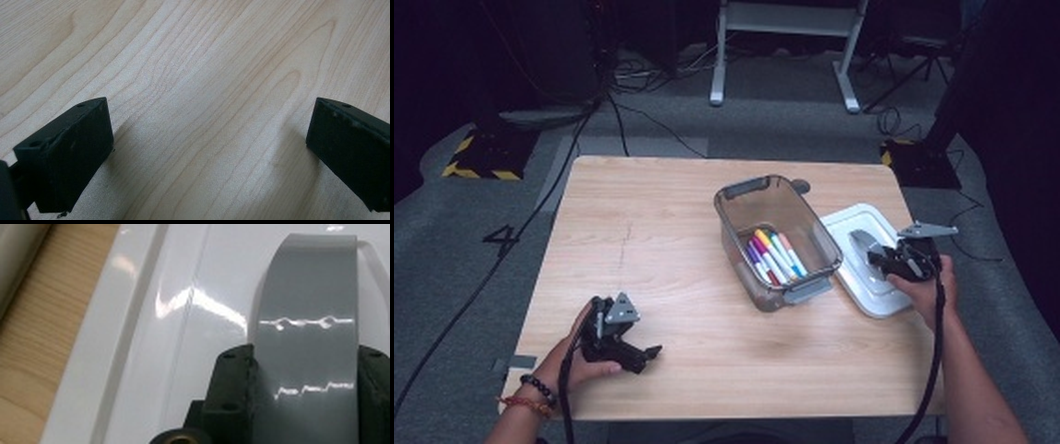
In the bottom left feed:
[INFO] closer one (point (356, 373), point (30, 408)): point (356, 373)
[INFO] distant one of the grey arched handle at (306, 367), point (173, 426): point (173, 426)
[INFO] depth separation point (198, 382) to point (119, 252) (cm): 3.9
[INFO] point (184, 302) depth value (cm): 18.7
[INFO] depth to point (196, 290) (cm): 18.9
